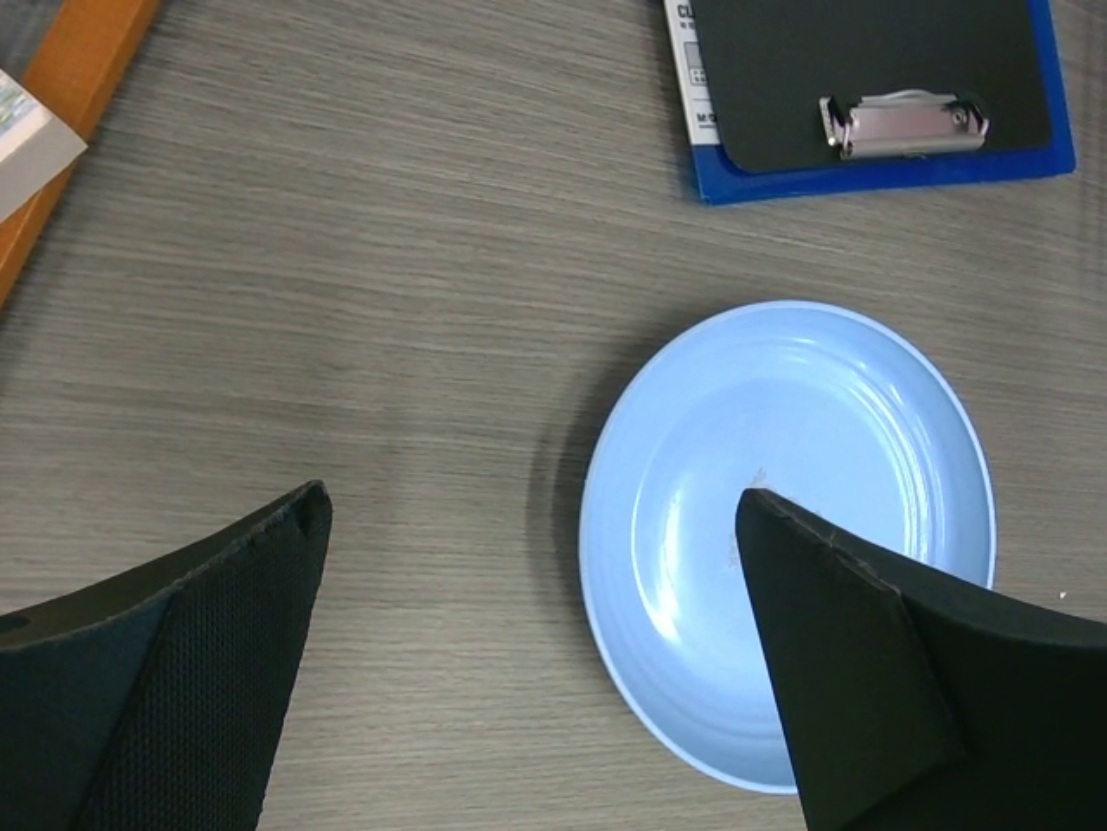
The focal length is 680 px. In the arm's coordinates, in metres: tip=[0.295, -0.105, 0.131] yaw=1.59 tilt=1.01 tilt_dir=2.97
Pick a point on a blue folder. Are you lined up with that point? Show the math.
Blue folder: pixel (723, 182)
Going straight down, the gripper lands at: (455, 496)
Gap right in the picture: about 0.110 m
Gap up in the picture: about 0.132 m
Picture right, in the arm's axes = (cos(yaw), sin(yaw)) = (cos(1.59), sin(1.59)) = (-0.019, 1.000)
Picture up, in the arm's axes = (-sin(yaw), cos(yaw)) = (-1.000, -0.019)
Move = gap right * picture right + gap up * picture up = 0.110 * (-0.019, 1.000) + 0.132 * (-1.000, -0.019) = (-0.134, 0.107) m
Goal = tip + move = (0.295, -0.105) + (-0.134, 0.107) = (0.161, 0.002) m
Length of the move = sqrt((-0.134)^2 + 0.107^2) = 0.171 m
Lined up (within 0.02 m)? 0.171 >= 0.02, so no
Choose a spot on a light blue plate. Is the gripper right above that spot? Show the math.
Light blue plate: pixel (798, 399)
Going straight down, the gripper lands at: (455, 496)
Gap right in the picture: about 0.146 m
Gap up in the picture: about 0.041 m
Picture right, in the arm's axes = (cos(yaw), sin(yaw)) = (cos(1.59), sin(1.59)) = (-0.019, 1.000)
Picture up, in the arm's axes = (-sin(yaw), cos(yaw)) = (-1.000, -0.019)
Move = gap right * picture right + gap up * picture up = 0.146 * (-0.019, 1.000) + 0.041 * (-1.000, -0.019) = (-0.044, 0.145) m
Goal = tip + move = (0.295, -0.105) + (-0.044, 0.145) = (0.251, 0.040) m
Length of the move = sqrt((-0.044)^2 + 0.145^2) = 0.152 m
Lined up (within 0.02 m)? 0.152 >= 0.02, so no
